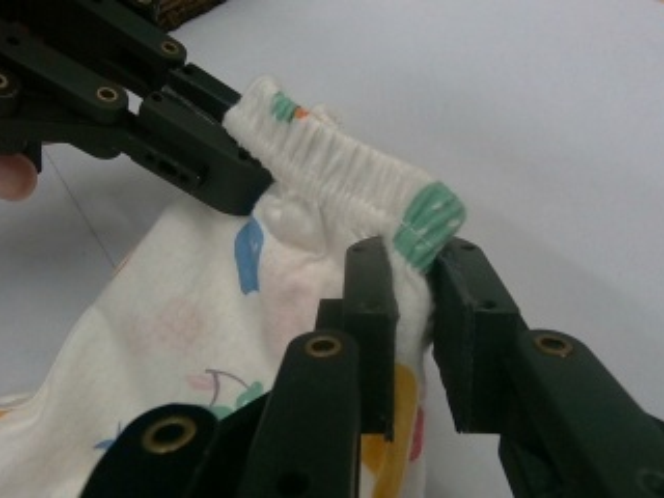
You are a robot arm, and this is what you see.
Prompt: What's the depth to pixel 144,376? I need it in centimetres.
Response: approximately 14 cm

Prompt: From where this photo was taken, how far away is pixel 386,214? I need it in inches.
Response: approximately 4 in

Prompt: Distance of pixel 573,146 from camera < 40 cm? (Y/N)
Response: Y

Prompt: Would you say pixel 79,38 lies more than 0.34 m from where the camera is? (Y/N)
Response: N

